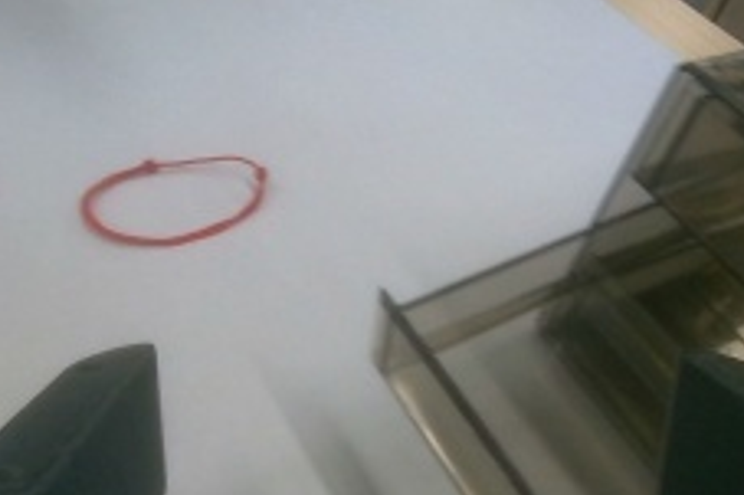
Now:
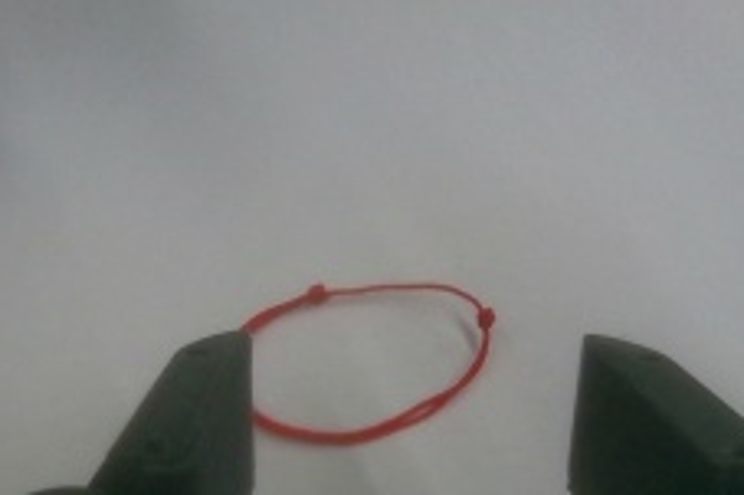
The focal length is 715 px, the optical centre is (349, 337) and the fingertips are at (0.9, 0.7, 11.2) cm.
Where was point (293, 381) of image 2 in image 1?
[129, 213]
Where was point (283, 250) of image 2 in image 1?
[130, 138]
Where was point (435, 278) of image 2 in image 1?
[230, 152]
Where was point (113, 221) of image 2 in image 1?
[11, 126]
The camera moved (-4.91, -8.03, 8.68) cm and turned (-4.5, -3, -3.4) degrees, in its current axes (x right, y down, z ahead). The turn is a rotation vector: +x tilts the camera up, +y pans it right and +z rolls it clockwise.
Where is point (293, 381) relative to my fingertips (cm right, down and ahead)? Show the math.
Match in image 1: (129, 213)
Lens distortion: small
With the camera's turn undone = (129, 213) rotated by (4.5, 3, 3.4) degrees = (175, 145)
Disparity in y = 145 - 381 = -236 px
Pixels from centre = 145 - 337 = -192 px
Depth = (focal length * move down - pixels from centre * move ahead) / disparity = (715 * (-8.03) - (-192) * 8.68) / (-236) = (-5741.45 - (-1666.56)) / (-236) = -4074.89 / (-236) = 17.3 cm
Right of the camera = (x - centre x) * depth / focal length = (293 - 349) * 17.3 / 715 = -1.4 cm
Down from the camera = (y - centre y) * depth / focal length = (381 - 337) * 17.3 / 715 = 1.1 cm
Offset = (right, down, depth) - fingertips = (-1.4, 1.1, 17.3) - (0.9, 0.7, 11.2) = (-2.3, 0.4, 6.1) cm
Would the fingertips close on that exact spot? no
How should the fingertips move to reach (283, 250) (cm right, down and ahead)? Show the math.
Match in image 1: (130, 138)
Lens distortion: small
With the camera's turn undone = (130, 138) rotated by (4.5, 3, 3.4) degrees = (179, 68)
Disparity in y = 68 - 250 = -182 px
Pixels from centre = 68 - 337 = -269 px
Depth = (focal length * move down - pixels from centre * move ahead) / disparity = (715 * (-8.03) - (-269) * 8.68) / (-182) = (-5741.45 - (-2334.92)) / (-182) = -3406.53 / (-182) = 18.7 cm
Right of the camera = (x - centre x) * depth / focal length = (283 - 349) * 18.7 / 715 = -1.7 cm
Down from the camera = (y - centre y) * depth / focal length = (250 - 337) * 18.7 / 715 = -2.3 cm
Offset = (right, down, depth) - fingertips = (-1.7, -2.3, 18.7) - (0.9, 0.7, 11.2) = (-2.6, -3.0, 7.5) cm
Would the fingertips close on that exact spot? no
